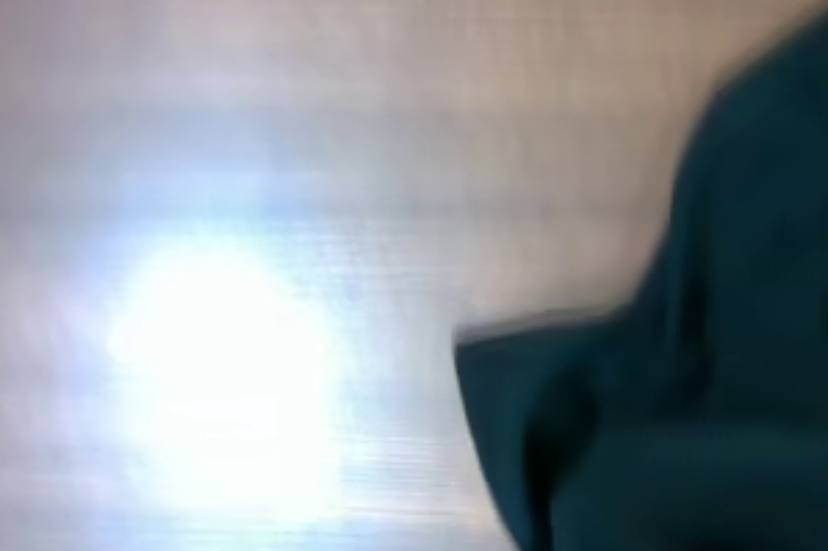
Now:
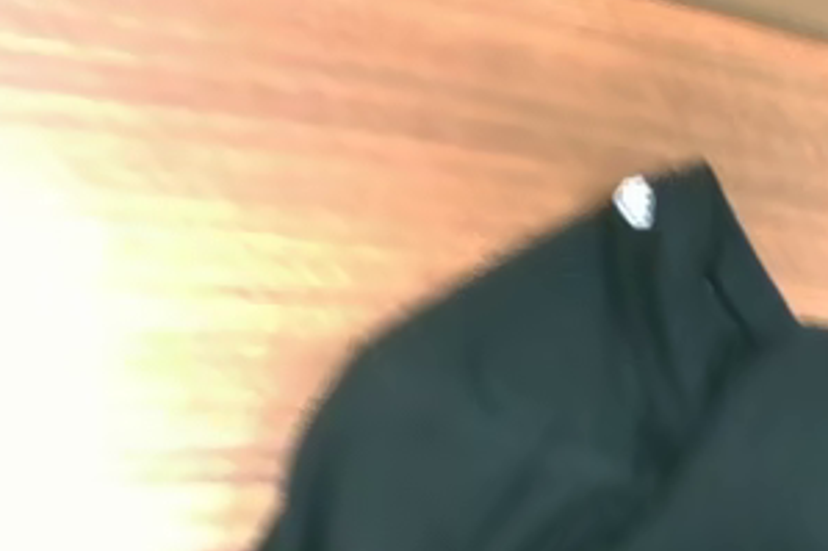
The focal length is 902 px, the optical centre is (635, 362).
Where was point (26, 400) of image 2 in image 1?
[485, 146]
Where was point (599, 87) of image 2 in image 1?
out of view
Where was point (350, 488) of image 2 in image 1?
[716, 205]
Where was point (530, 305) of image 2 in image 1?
out of view
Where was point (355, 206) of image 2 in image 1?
out of view
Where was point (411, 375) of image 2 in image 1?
[758, 113]
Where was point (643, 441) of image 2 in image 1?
out of view
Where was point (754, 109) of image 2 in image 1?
out of view
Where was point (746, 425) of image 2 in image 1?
out of view
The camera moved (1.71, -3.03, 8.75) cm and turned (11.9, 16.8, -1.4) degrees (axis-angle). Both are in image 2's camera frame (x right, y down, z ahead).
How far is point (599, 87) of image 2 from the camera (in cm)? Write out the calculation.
In image 1: out of view, so can't triangulate
Estimated depth ≈ 40.2 cm
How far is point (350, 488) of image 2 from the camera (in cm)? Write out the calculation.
In image 1: (716, 205)
Lens distortion: small
Corrected for the turn = (716, 205) rotated by (-11.9, -16.8, 1.4) degrees = (450, 393)
Shift in x = 450 − 350 = 100 px
Pixels from centre = 450 − 635 = -185 px
Depth = (focal length × move right − pixels from centre × move ahead) ÷ shift = (902 × 1.71 − (-185) × 8.75) ÷ 100 = (1542.42 − (-1618.75)) ÷ 100 = 3161.17 ÷ 100 = 31.6 cm
